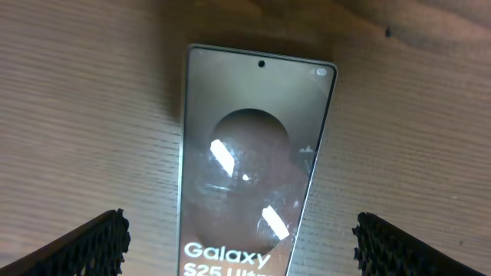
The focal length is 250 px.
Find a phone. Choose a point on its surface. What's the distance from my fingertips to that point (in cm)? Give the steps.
Where the fingertips would meet: pixel (244, 226), depth ~ 9.5 cm
Phone: pixel (258, 94), depth ~ 12.9 cm
Forward = object depth - fingertip depth = 12.9 - 9.5 = 3.4 cm
Right of the fingertips ~ 0.7 cm
Down from the fingertips ~ -5.6 cm
Total distance = sqrt(forward**2 + right**2 + down**2) = sqrt(3.4**2 + 0.7**2 + (-5.6)**2) = 6.6 cm
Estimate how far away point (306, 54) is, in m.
0.132
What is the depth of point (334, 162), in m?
0.153
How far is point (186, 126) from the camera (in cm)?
13.5
